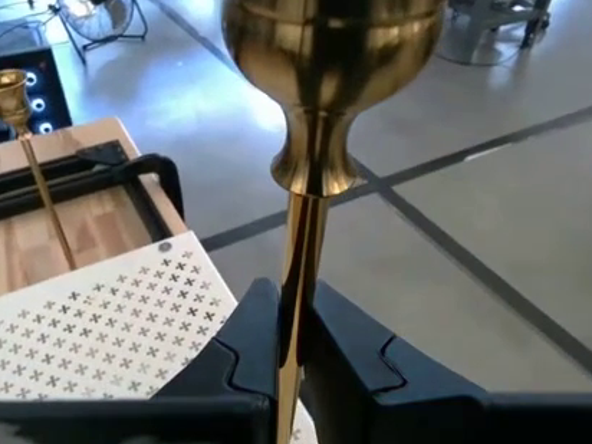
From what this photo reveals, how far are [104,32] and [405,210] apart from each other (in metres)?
2.410

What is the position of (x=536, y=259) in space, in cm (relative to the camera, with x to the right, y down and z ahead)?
(85.6, 13.4, 174.7)

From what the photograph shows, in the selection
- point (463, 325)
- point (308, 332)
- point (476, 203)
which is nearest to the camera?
point (308, 332)

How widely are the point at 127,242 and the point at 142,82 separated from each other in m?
2.457

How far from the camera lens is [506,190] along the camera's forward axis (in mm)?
2050

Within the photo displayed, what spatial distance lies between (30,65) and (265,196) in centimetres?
110.4

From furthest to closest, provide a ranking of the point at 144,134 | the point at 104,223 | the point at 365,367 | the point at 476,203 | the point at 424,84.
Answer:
the point at 424,84 > the point at 144,134 > the point at 476,203 > the point at 104,223 > the point at 365,367

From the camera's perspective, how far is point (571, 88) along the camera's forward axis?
9.166ft

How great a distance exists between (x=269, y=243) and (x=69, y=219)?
121.4 cm

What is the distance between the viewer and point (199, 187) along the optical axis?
6.476ft

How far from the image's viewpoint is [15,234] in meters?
0.522

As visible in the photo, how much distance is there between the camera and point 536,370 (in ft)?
4.606

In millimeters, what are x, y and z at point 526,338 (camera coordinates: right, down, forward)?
(700, 356, 1484)

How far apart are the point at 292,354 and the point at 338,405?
0.88 inches

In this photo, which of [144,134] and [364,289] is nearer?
[364,289]

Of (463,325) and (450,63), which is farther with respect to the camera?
(450,63)

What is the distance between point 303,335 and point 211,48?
3305 millimetres

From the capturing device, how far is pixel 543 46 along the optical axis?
323.7 cm

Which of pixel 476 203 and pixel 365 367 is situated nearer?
pixel 365 367

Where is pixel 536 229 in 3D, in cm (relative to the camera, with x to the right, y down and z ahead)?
(91.5, 2.8, 186.9)

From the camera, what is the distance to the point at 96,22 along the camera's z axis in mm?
2986

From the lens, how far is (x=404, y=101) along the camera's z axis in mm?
2613

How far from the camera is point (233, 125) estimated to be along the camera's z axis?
7.753ft
